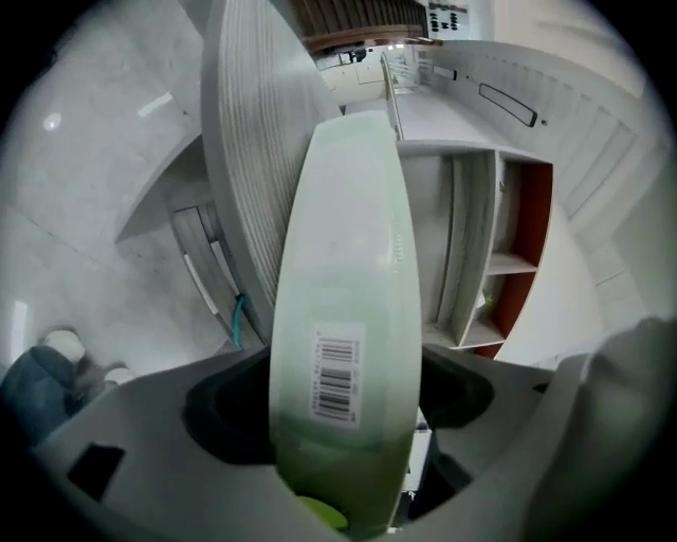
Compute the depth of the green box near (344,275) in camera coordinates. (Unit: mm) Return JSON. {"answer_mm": 77}
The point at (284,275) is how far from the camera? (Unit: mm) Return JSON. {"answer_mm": 82}
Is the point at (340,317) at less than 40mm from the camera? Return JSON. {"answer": false}
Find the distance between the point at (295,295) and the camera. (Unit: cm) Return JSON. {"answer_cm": 7.9}
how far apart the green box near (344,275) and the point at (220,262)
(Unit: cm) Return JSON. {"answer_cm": 52.6}
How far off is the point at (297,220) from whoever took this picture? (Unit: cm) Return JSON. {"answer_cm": 9.1}
